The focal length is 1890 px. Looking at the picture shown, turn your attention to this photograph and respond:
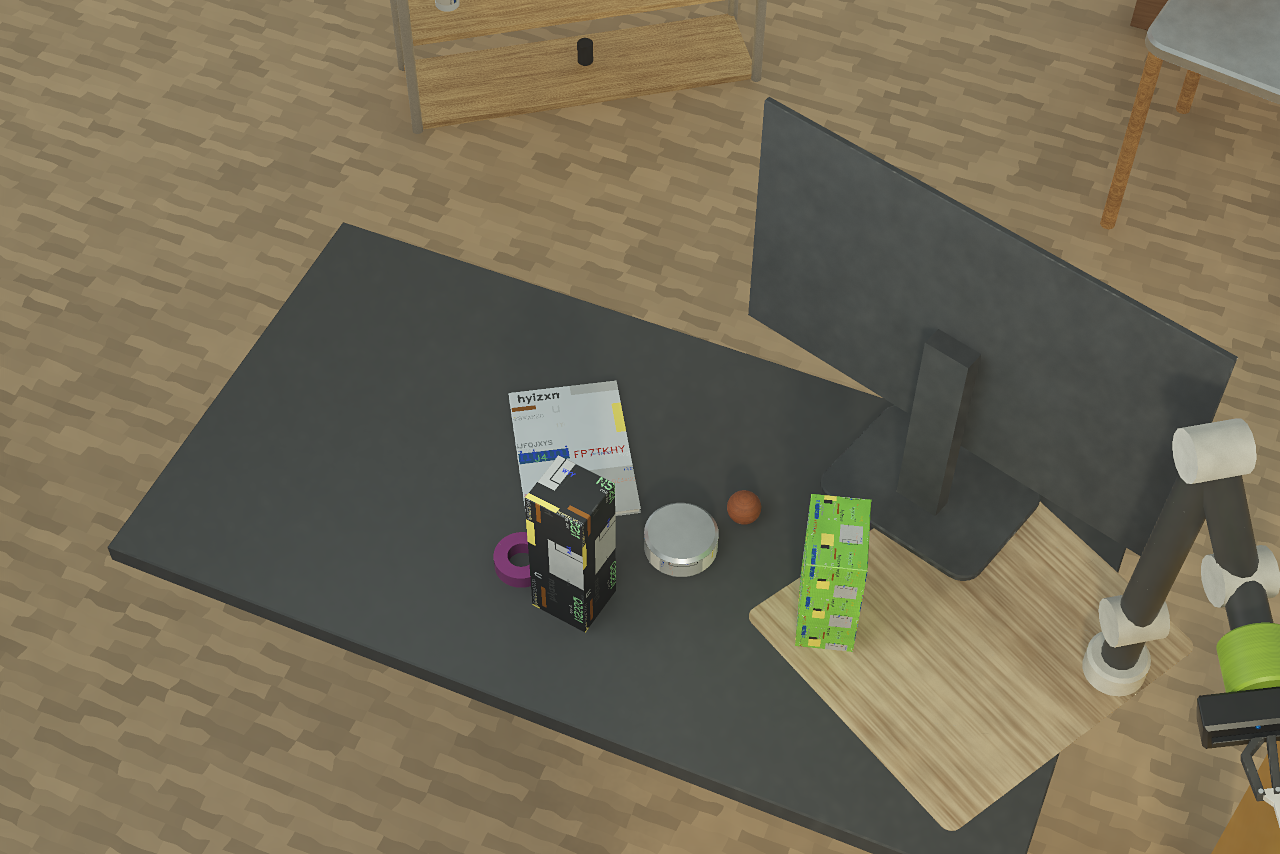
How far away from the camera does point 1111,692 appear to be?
2053mm

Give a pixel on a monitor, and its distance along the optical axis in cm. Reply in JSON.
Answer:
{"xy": [968, 356], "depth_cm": 199.1}

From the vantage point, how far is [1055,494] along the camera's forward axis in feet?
6.766

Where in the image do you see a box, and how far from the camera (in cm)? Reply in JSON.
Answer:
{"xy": [833, 572], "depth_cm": 197.4}

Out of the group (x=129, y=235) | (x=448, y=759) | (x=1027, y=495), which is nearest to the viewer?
(x=1027, y=495)

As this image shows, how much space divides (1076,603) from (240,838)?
53.83 inches

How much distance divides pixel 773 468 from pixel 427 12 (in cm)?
173.3

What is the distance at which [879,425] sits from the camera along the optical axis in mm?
2276

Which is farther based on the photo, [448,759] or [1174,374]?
[448,759]

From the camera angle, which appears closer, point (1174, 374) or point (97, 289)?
point (1174, 374)

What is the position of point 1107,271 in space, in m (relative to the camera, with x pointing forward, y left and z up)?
(3.555, -0.880, 0.293)

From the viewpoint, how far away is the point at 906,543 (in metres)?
2.172

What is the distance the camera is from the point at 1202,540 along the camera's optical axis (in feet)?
10.433

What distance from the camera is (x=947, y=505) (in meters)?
2.204

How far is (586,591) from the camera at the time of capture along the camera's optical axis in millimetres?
2048

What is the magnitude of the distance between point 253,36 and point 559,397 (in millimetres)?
1957

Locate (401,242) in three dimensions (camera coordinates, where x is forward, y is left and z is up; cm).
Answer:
(247.1, 31.2, 24.1)

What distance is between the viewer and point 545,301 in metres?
2.410

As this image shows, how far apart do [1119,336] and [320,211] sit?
2.128 m
